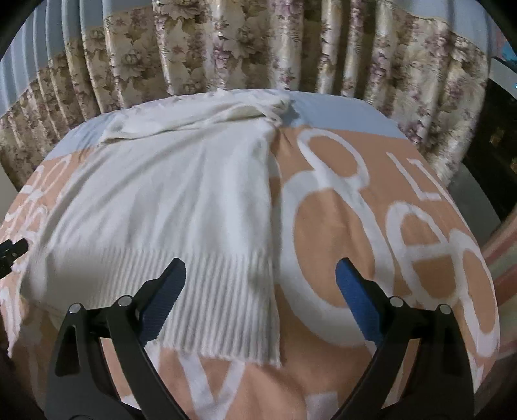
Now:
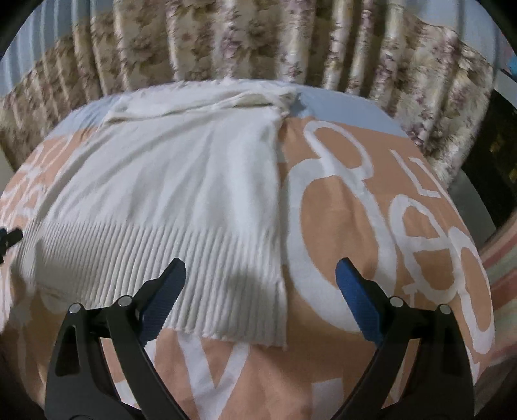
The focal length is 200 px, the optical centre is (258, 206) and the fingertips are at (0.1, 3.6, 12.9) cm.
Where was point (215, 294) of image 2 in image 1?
[211, 315]
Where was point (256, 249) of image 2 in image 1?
[248, 272]
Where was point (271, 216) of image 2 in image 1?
[263, 236]
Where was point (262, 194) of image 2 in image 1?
[254, 213]
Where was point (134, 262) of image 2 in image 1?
[134, 285]
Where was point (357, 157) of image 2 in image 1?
[353, 165]
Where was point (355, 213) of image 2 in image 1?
[350, 226]
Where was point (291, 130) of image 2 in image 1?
[284, 141]
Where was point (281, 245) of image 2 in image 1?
[274, 266]
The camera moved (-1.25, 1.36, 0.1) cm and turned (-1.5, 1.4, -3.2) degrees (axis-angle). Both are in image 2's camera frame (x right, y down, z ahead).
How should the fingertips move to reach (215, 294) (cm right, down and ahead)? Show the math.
In image 1: (211, 315)
Lens distortion: too large to triangulate
Depth ≈ 13.2 cm
Right of the camera ≈ -3.1 cm
Down from the camera ≈ 6.3 cm
Offset = (right, down, depth) - fingertips = (-3.1, 6.3, 13.2) - (0.1, 3.6, 12.9) = (-3.2, 2.7, 0.3) cm
Between the fingers? no
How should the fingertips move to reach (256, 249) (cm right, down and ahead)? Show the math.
In image 1: (248, 272)
Lens distortion: small
Corrected for the turn = (248, 272) rotated by (1.5, -1.4, 3.2) degrees = (240, 266)
Disparity in y = 266 - 249 = 17 px
Pixels from centre = 266 - 206 = 60 px
Depth = (focal length * move down - pixels from centre * move ahead) / disparity = (200 * 1.36 - 60 * 0.1) / 17 = (272 - 6) / 17 = 266 / 17 = 15.6 cm
Right of the camera = (x - centre x) * depth / focal length = (256 - 258) * 15.6 / 200 = -0.2 cm
Down from the camera = (y - centre y) * depth / focal length = (249 - 206) * 15.6 / 200 = 3.4 cm
Offset = (right, down, depth) - fingertips = (-0.2, 3.4, 15.6) - (0.1, 3.6, 12.9) = (-0.3, -0.2, 2.7) cm
Between the fingers? no
